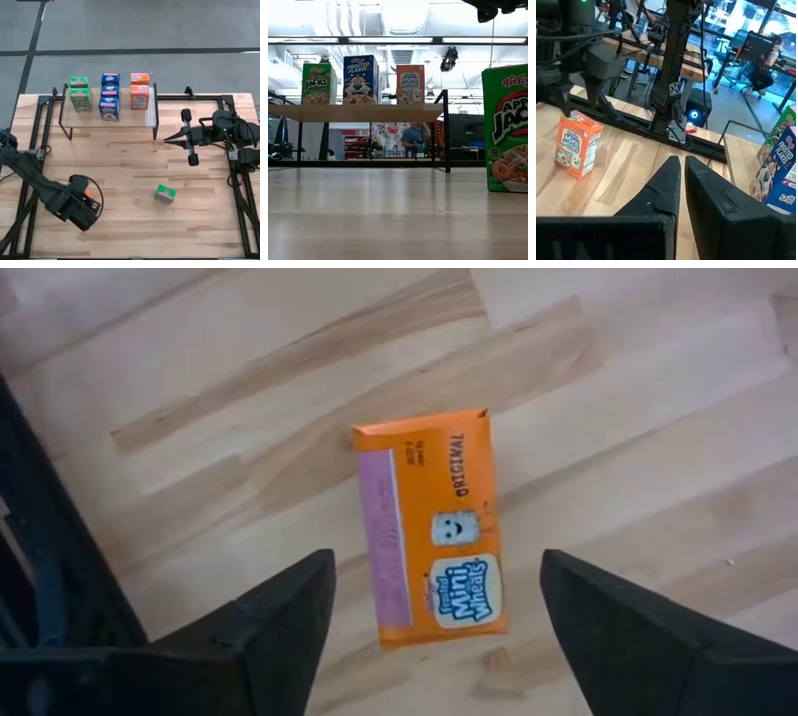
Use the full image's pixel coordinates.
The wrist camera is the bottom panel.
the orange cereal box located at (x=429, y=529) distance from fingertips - 14 mm
